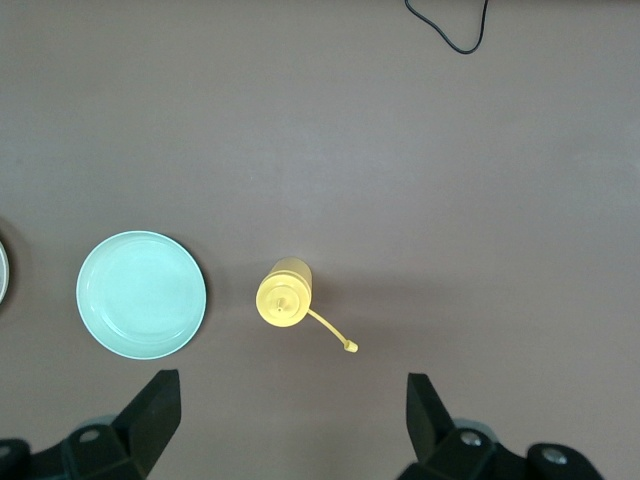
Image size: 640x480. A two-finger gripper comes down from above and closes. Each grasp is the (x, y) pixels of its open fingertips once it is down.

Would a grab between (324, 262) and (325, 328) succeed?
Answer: No

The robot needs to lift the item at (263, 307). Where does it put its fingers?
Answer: [[294, 329], [295, 262]]

